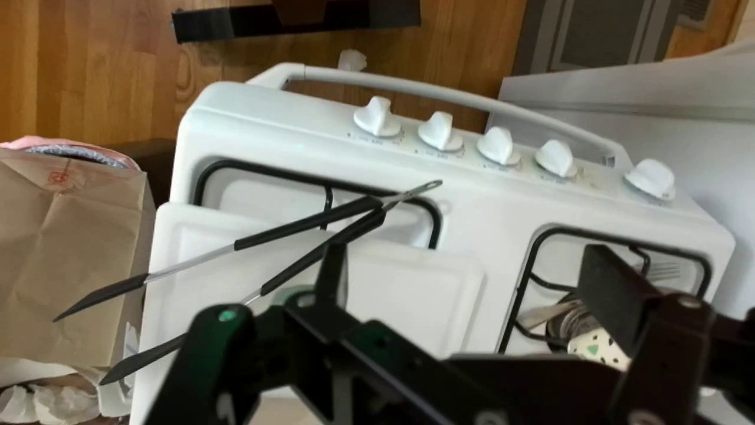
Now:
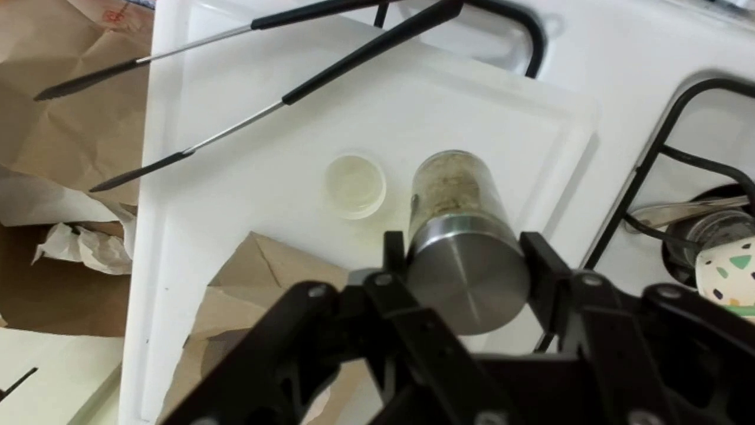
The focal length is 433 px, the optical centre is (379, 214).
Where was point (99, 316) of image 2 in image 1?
out of view
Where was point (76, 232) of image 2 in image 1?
[31, 391]
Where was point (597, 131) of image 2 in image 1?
[485, 272]
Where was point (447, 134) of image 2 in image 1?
[383, 294]
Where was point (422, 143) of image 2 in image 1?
[365, 303]
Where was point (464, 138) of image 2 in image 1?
[395, 295]
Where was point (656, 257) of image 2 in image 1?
[542, 346]
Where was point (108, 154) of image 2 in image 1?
[77, 321]
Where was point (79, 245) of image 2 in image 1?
[35, 405]
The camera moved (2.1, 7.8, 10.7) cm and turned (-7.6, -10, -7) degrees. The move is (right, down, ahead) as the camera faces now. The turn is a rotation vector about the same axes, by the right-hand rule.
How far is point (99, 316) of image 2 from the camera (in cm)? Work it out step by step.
In image 1: out of view, so can't triangulate
Estimated depth ≈ 61.1 cm
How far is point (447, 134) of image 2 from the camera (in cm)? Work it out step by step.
In image 1: (383, 294)
Lens distortion: small
Corrected for the turn = (383, 294) rotated by (7.6, 10, 7) degrees = (452, 241)
Shift in y = 241 - 134 = 107 px
Pixels from centre = 241 - 214 = 27 px
Depth = (focal length · move down - pixels from centre · move ahead) / shift = (433 · 7.8 - 27 · 10.7) / 107 = (3377.4 - 288.9) / 107 = 3088.5 / 107 = 28.9 cm
